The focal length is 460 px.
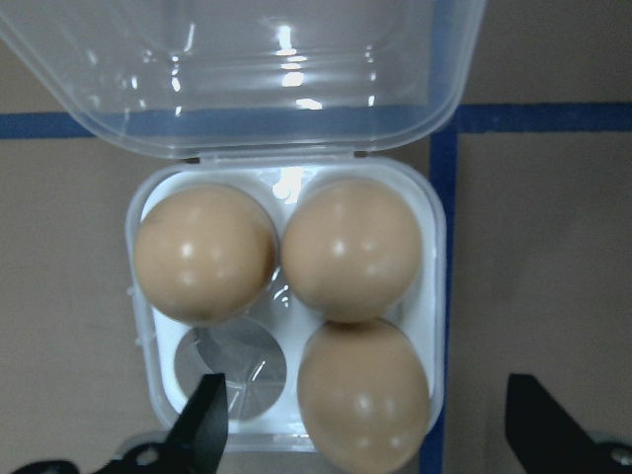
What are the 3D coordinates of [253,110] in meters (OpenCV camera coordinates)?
(-0.025, -0.048, 0.171)

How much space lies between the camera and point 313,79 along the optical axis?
0.549ft

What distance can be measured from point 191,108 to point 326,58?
0.177ft

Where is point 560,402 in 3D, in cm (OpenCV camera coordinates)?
(9.9, 6.8, 18.8)

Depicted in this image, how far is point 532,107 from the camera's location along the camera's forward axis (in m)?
0.164

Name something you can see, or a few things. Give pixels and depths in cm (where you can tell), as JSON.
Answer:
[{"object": "open clear lid", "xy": [246, 70]}, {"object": "egg box", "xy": [287, 315], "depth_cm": 15.6}]

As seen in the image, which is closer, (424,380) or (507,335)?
(424,380)

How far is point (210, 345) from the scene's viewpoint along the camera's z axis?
0.562 feet

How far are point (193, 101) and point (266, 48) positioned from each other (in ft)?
0.111

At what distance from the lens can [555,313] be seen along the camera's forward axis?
0.180m

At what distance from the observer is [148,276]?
0.413 feet

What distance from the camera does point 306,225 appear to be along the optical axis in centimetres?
12.7

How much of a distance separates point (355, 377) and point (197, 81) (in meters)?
0.120

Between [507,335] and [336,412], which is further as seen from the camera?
[507,335]

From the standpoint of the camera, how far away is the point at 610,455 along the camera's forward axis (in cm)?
9.9

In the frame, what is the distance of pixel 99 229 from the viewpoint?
0.188m

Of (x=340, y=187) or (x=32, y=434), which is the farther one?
(x=32, y=434)
